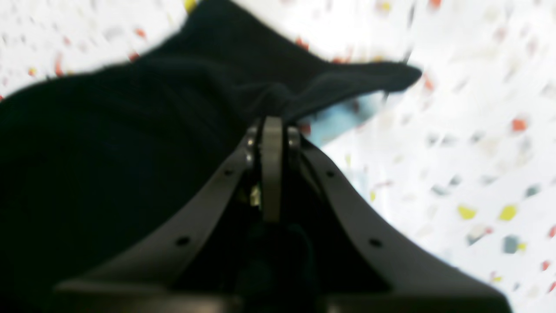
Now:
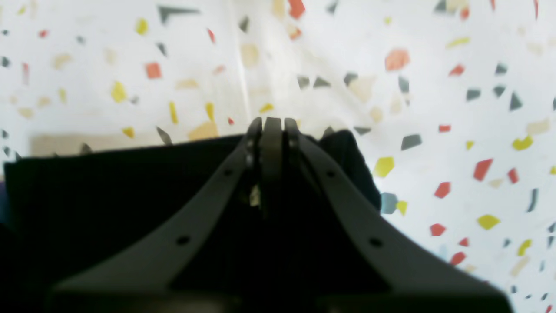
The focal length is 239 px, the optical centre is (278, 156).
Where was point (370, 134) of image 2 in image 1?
[494, 184]
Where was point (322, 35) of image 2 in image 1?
[453, 102]
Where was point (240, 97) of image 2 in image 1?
[376, 150]
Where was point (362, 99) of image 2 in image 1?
[487, 154]
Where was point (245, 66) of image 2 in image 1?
[383, 125]
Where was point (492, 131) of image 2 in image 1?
out of view
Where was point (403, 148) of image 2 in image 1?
[525, 197]
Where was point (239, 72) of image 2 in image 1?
[377, 130]
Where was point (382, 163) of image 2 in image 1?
[505, 210]
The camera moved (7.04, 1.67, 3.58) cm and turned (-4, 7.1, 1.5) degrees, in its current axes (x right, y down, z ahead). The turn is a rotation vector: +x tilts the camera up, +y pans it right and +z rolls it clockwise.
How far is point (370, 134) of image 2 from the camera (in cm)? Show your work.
Match in image 1: (494, 184)
Lens distortion: small
Corrected for the turn = (494, 184) rotated by (4, -7.1, -1.5) degrees = (445, 161)
Parallax in x = 445 - 370 = 75 px
Pixels from centre = 445 - 278 = 167 px
Depth = (focal length × move right - pixels from centre × move ahead) / parallax = (239 × 7.04 - 167 × 3.58) / 75 = (1682.56 - 597.86) / 75 = 1084.7 / 75 = 14.5 cm
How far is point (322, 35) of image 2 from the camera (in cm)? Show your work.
Match in image 1: (453, 102)
Lens distortion: small
Corrected for the turn = (453, 102) rotated by (4, -7.1, -1.5) degrees = (412, 85)
Parallax in x = 412 - 322 = 90 px
Pixels from centre = 412 - 278 = 134 px
Depth = (focal length × move right - pixels from centre × move ahead) / parallax = (239 × 7.04 - 134 × 3.58) / 90 = (1682.56 - 479.72) / 90 = 1202.84 / 90 = 13.4 cm
